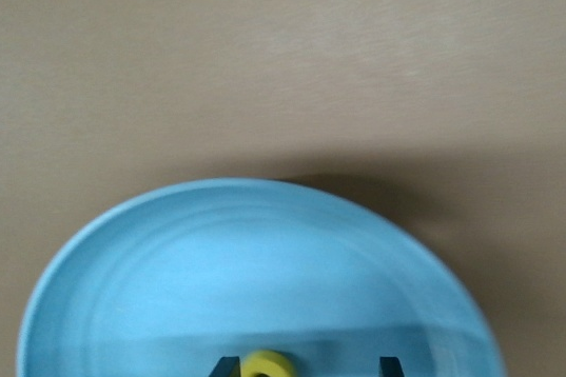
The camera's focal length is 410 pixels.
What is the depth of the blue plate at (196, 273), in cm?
15.9
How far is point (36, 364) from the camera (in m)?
0.170
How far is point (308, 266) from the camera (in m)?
0.165
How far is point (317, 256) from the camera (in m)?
0.163
